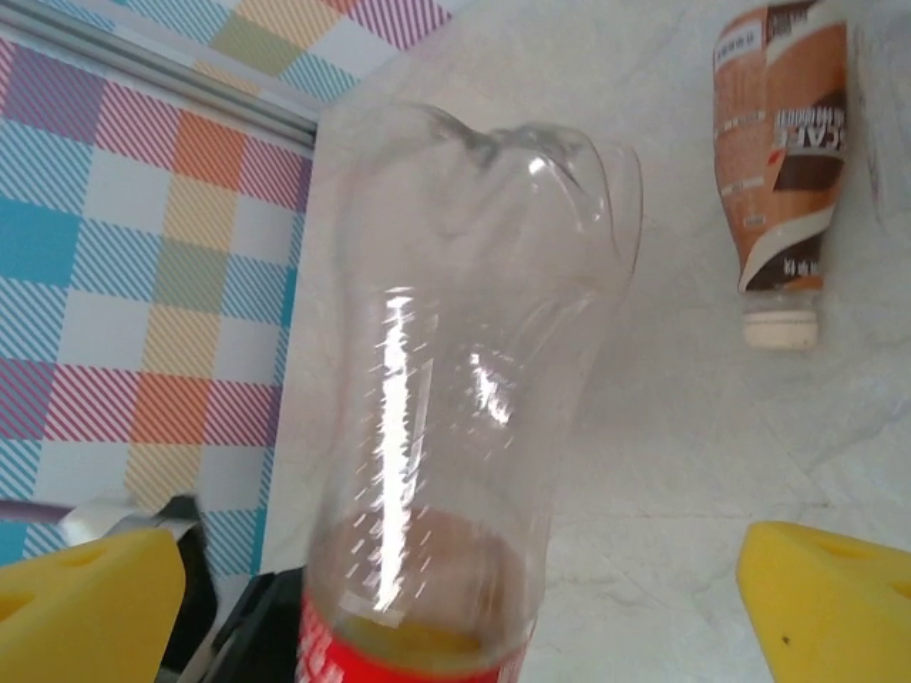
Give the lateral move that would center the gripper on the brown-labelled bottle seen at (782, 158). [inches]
right by 6.0

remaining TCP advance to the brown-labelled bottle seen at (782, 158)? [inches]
7.9

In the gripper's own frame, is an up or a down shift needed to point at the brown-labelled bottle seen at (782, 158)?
up

